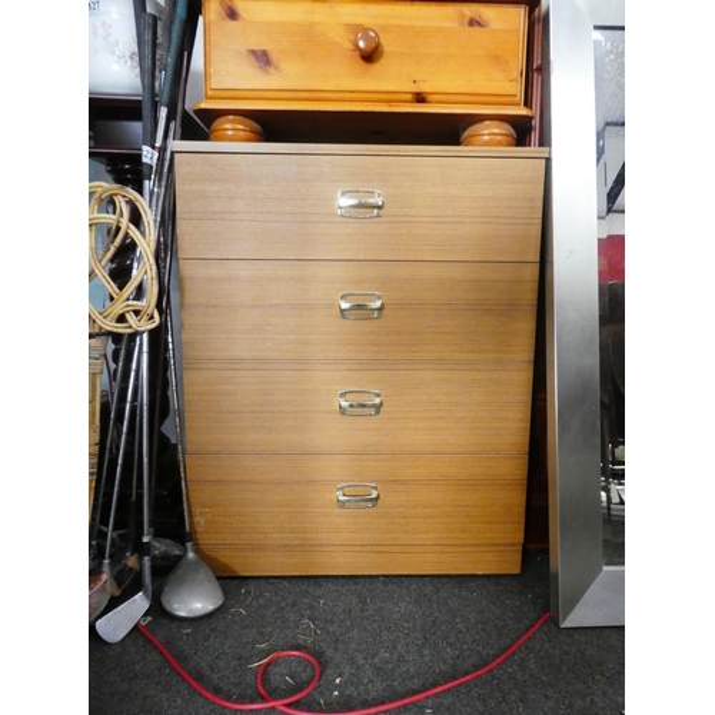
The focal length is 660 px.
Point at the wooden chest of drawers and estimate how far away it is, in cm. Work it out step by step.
Position in the image: (356, 356)
Edges: (356, 146), (361, 571)
Size in pixels = √((361 - 356)² + (571 - 146)²) = 425 px
Physical size ≈ 69.2 cm
Distance = focal length × physical size / size in pixels = 660 × 69.2 / 425 = 107.5 cm
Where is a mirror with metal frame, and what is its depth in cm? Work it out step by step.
Position in the image: (611, 278)
Edges: (611, 29), (611, 565)
Size in pixels = 565 - 29 = 536 px
Physical size ≈ 83.9 cm
Distance = focal length × physical size / size in pixels = 660 × 83.9 / 536 = 103.3 cm
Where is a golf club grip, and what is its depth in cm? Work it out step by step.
Position in the image: (148, 93)
Edges: (146, 198), (149, 13)
Size in pixels = √((149 - 146)² + (198 - 13)²) = 185 px
Physical size ≈ 29.8 cm
Distance = focal length × physical size / size in pixels = 660 × 29.8 / 185 = 106.3 cm
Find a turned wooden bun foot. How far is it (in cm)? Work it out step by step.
Position in the image: (489, 135)
Edges: (462, 136), (515, 133)
Size in pixels = √((515 - 462)² + (136 - 133)²) = 53 px
Physical size ≈ 8.7 cm
Distance = focal length × physical size / size in pixels = 660 × 8.7 / 53 = 108.3 cm
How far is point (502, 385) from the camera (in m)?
1.092
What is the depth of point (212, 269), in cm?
105.4
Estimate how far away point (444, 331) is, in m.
1.075
